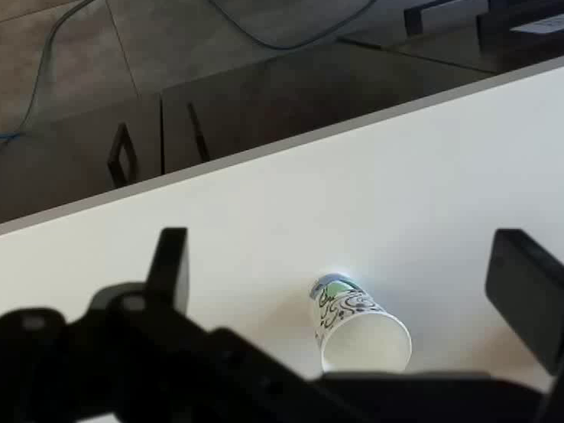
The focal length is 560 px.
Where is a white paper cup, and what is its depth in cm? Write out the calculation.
Location: (361, 336)
Endpoints: (312, 323), (402, 323)
Size in the image = 402 - 312 = 90 px
True size ≈ 8.7 cm
Depth = focal length · true size / size in the image = 560 · 8.7 / 90 = 54.1 cm
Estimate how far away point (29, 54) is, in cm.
160.8
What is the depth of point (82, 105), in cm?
166.3
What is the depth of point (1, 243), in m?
0.572
